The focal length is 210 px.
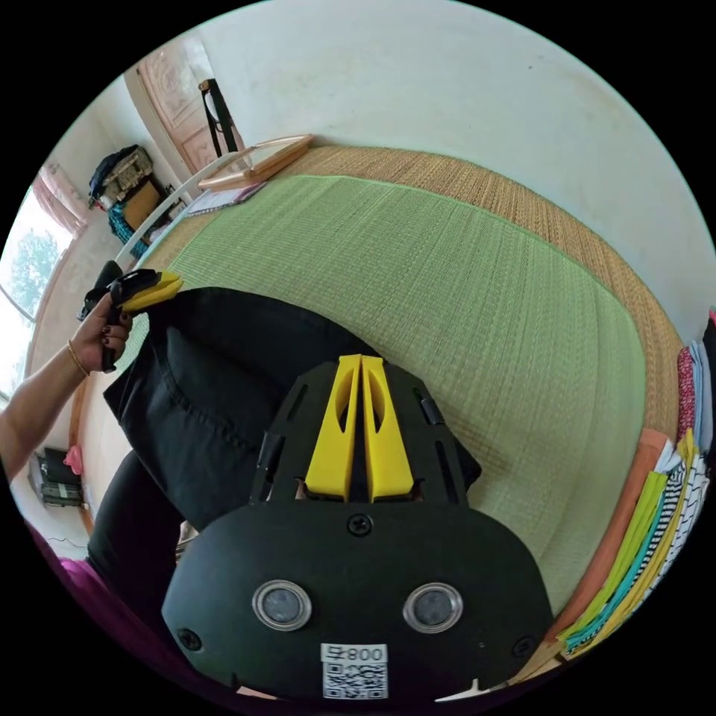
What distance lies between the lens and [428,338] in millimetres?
323

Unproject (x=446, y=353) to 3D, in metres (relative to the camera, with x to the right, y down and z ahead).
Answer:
(0.131, -0.014, 0.312)

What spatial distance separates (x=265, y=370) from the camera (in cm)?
31.9

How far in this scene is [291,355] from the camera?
1.041 feet

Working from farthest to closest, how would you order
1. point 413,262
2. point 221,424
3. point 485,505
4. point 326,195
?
1. point 326,195
2. point 413,262
3. point 221,424
4. point 485,505

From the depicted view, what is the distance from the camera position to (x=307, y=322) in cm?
32.5

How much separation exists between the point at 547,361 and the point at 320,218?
59.3 centimetres

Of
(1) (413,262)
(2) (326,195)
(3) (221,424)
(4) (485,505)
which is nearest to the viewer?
(4) (485,505)

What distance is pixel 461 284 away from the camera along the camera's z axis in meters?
0.350

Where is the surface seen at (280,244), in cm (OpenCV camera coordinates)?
(-20.1, -29.0, 44.1)

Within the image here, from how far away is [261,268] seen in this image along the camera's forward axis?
0.421 meters

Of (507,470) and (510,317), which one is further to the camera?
(510,317)

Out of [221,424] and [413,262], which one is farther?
[413,262]

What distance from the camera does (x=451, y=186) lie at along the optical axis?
0.451 metres

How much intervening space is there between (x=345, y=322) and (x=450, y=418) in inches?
8.87

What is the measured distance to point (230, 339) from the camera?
0.345 meters

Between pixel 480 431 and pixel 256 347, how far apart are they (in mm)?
383

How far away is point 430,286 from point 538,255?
12.65 inches

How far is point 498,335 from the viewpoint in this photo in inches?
12.24

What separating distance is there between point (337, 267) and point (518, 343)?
36.9 centimetres

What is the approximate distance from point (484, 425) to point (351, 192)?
0.648 meters

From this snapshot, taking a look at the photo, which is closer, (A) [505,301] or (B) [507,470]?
(B) [507,470]

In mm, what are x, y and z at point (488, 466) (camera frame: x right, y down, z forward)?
(182, 150, 249)
